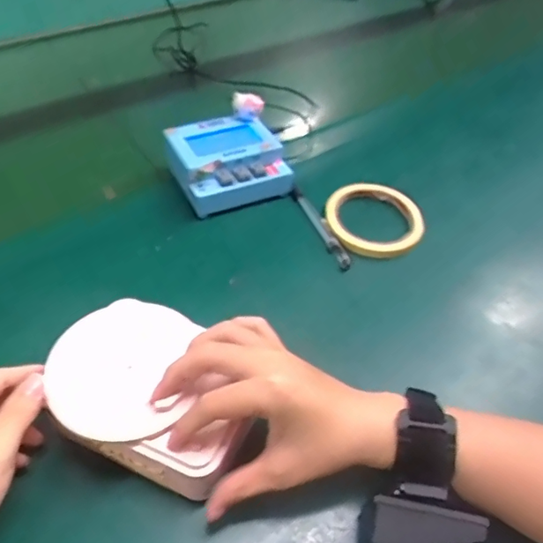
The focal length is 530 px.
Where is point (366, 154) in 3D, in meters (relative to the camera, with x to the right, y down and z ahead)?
(0.196, -0.241, 1.085)

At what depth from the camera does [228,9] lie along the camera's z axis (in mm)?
1125

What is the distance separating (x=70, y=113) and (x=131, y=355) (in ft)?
1.760

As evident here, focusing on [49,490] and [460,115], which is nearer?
[49,490]

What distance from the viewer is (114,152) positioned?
2.484ft

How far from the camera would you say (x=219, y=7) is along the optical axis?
1.116 metres

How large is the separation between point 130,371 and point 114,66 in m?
0.573

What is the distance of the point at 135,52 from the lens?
29.90 inches

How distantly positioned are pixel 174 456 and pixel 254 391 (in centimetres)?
6.7

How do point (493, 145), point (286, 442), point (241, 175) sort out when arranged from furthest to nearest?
point (493, 145), point (241, 175), point (286, 442)

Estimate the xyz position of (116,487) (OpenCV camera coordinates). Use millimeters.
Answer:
(-100, 140, 341)

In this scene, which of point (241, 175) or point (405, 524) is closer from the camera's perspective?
point (405, 524)

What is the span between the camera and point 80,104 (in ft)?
2.483

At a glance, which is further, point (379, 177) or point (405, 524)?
point (379, 177)

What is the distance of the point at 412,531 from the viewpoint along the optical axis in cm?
30.8

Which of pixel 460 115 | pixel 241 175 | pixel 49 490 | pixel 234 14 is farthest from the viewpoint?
pixel 234 14

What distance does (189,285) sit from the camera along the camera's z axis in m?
0.536

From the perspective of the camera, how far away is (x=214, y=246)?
527 millimetres

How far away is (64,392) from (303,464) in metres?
0.155

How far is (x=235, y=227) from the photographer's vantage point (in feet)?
1.764

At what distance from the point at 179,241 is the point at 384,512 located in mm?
325

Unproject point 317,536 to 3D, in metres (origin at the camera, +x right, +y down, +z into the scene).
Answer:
(0.029, 0.166, 0.330)

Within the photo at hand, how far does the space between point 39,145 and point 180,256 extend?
1.269 feet
